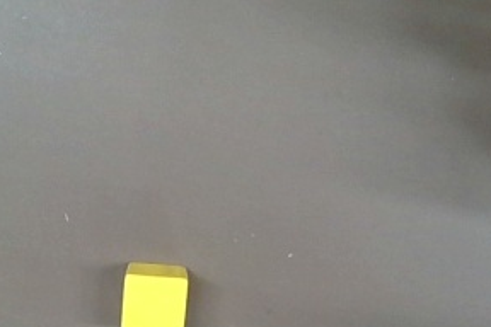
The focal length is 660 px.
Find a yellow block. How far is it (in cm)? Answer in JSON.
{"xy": [154, 304], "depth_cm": 51.9}
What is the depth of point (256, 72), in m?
0.533
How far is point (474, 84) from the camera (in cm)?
53.4
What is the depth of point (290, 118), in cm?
54.0
